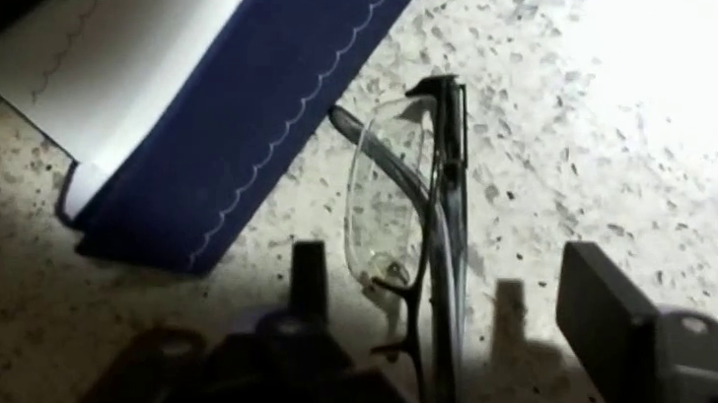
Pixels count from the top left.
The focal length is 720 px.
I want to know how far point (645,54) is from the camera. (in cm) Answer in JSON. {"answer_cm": 21.1}
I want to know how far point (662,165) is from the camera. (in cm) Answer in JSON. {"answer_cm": 21.0}
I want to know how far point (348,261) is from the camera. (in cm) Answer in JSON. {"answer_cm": 22.5}
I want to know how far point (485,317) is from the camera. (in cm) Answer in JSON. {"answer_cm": 21.8}
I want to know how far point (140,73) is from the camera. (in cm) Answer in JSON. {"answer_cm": 23.5}
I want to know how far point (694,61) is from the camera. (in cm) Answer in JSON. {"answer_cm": 20.8}
